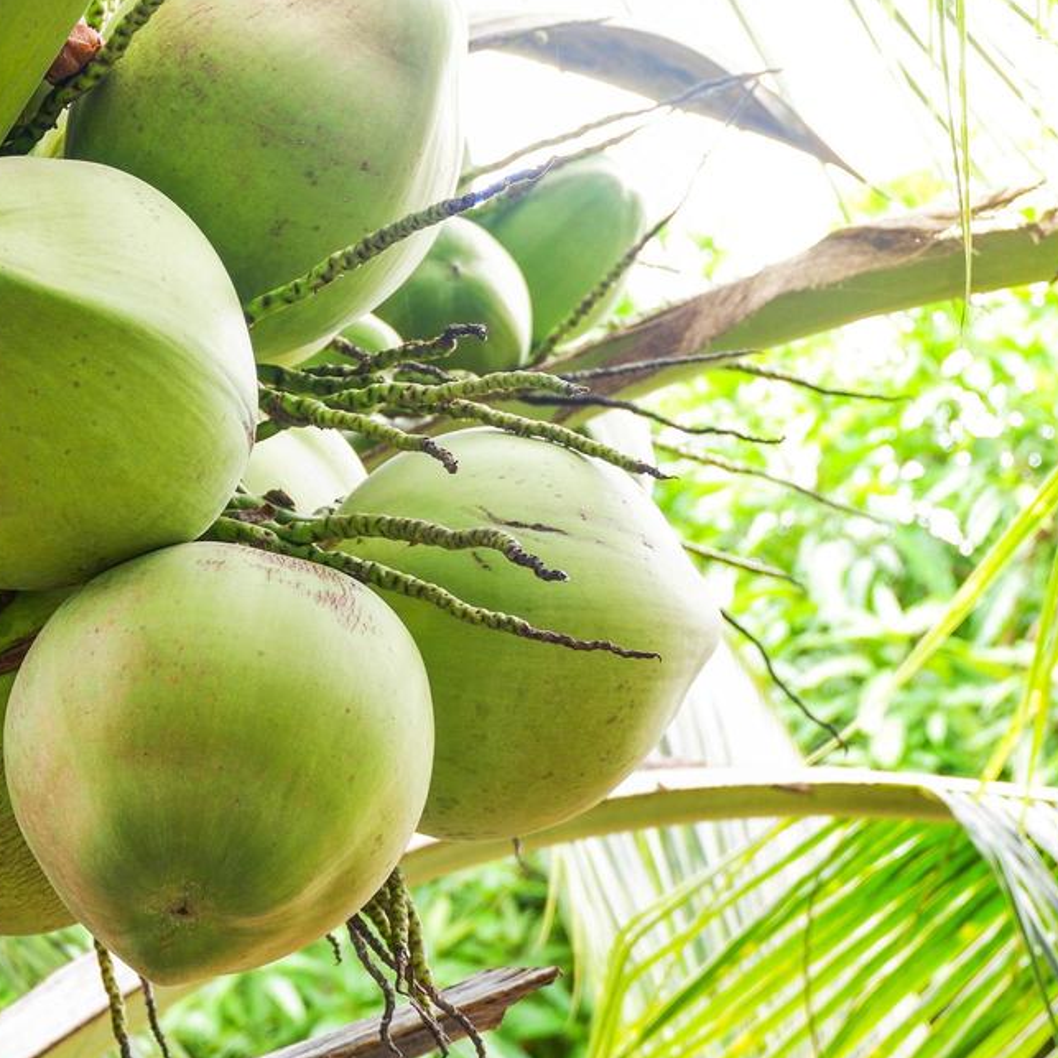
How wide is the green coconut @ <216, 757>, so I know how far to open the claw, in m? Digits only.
0.19

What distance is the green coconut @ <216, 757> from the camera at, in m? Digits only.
1.22

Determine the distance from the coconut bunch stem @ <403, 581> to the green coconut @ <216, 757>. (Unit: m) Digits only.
0.13

